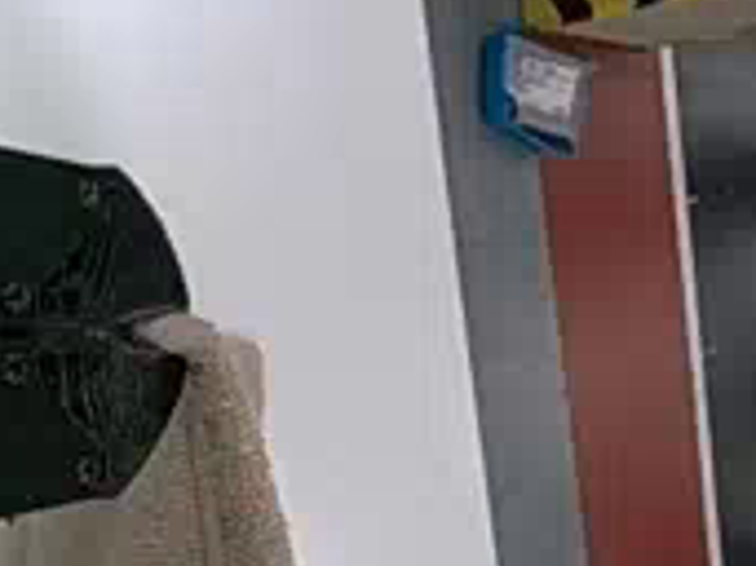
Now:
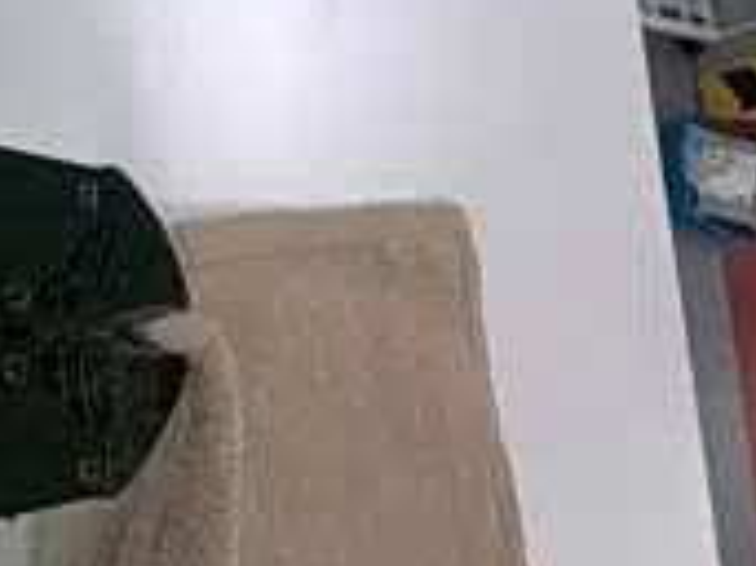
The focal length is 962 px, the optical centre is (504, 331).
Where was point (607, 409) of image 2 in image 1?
[362, 273]
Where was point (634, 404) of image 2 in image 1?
[391, 271]
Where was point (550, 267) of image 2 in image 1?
[302, 130]
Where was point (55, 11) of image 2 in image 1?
out of view
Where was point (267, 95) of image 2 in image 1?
out of view
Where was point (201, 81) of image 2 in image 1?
out of view
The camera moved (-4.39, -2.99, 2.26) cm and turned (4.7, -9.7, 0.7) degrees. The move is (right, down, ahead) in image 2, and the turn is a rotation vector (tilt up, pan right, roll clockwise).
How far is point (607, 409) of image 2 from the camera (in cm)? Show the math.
Match in image 1: (362, 273)
Lens distortion: small
Corrected for the turn = (362, 273) rotated by (-4.7, 9.7, -0.7) degrees = (526, 353)
Shift in x = 526 - 607 = -81 px
Pixels from centre = 526 - 504 = 22 px
Depth = (focal length * move right - pixels from centre * move ahead) / shift = (962 * (-4.39) - 22 * 2.26) / (-81) = (-4223.18 - 49.72) / (-81) = -4272.9 / (-81) = 52.8 cm
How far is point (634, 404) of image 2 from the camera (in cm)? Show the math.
Match in image 1: (391, 271)
Lens distortion: small
Corrected for the turn = (391, 271) rotated by (-4.7, 9.7, -0.7) degrees = (554, 351)
Shift in x = 554 - 634 = -80 px
Pixels from centre = 554 - 504 = 50 px
Depth = (focal length * move right - pixels from centre * move ahead) / shift = (962 * (-4.39) - 50 * 2.26) / (-80) = (-4223.18 - 113) / (-80) = -4336.18 / (-80) = 54.2 cm
